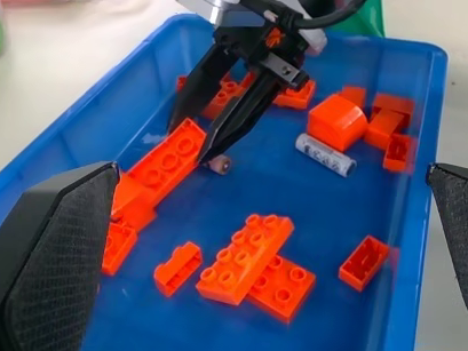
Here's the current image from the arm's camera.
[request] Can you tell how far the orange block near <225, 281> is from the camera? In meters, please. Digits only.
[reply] 0.233
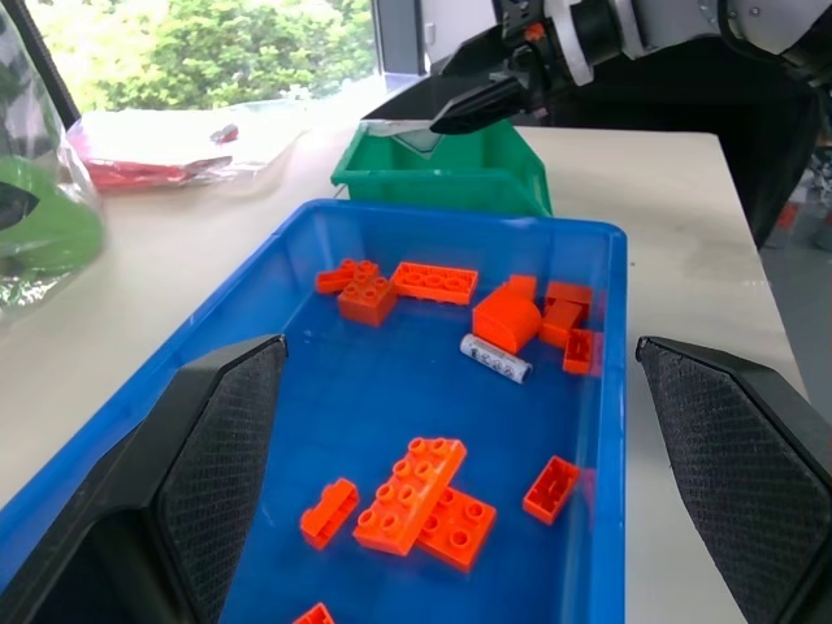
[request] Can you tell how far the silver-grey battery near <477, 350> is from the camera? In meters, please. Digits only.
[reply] 0.309
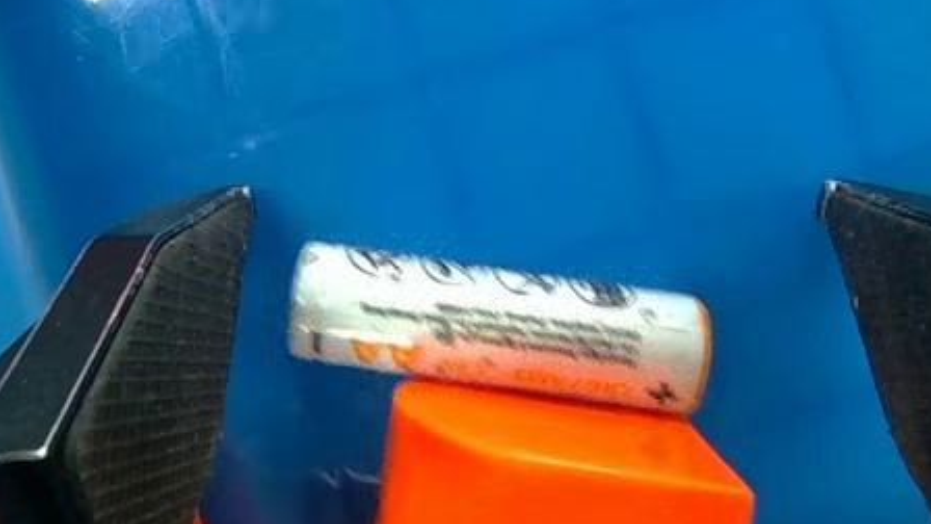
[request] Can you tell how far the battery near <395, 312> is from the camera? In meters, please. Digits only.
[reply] 0.095
